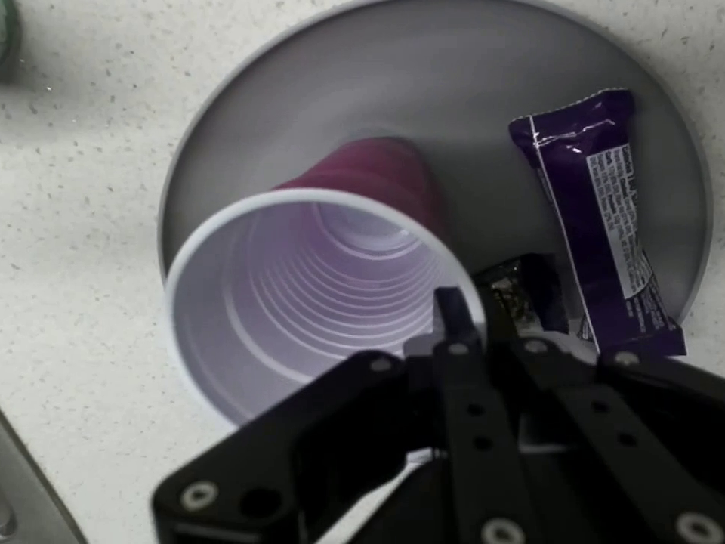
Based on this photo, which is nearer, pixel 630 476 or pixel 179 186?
pixel 630 476

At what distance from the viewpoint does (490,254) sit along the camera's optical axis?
0.278 meters

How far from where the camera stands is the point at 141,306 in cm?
30.5

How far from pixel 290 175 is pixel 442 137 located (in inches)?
2.85

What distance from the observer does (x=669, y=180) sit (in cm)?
25.0

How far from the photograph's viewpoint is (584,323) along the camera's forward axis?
283mm

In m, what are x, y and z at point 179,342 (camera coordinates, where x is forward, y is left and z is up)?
(0.160, 0.053, -0.020)

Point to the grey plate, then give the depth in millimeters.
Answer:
(405, 68), 231 millimeters

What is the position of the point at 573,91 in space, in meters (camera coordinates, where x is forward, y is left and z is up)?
(0.233, -0.090, 0.077)

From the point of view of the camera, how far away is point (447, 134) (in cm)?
24.6

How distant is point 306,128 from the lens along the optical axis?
24.6 centimetres

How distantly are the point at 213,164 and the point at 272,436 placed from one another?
18.0cm

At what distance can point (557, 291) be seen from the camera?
0.274 metres

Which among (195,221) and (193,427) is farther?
(193,427)

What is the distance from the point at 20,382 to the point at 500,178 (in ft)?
1.003

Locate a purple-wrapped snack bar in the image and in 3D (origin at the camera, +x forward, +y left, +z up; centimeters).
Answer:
[605,227], at (23.7, -10.5, 1.9)

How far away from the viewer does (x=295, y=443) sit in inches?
3.77

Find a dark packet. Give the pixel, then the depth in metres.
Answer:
[526,295], 0.274 metres

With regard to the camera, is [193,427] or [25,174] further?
[193,427]

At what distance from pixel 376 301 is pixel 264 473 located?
14.7 cm
